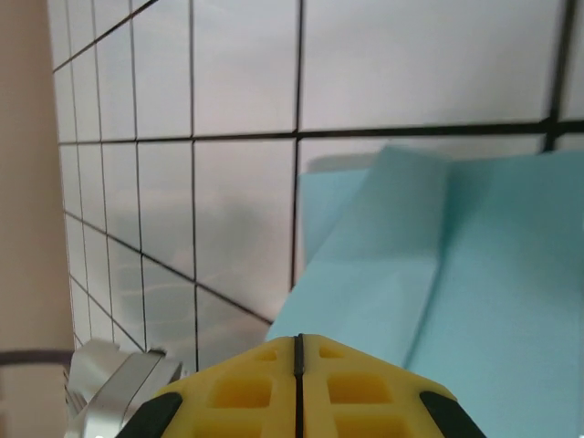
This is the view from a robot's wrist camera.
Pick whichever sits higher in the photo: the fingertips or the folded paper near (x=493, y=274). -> the folded paper near (x=493, y=274)
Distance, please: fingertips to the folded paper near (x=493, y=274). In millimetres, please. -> 67 mm
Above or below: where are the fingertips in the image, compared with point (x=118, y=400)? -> above
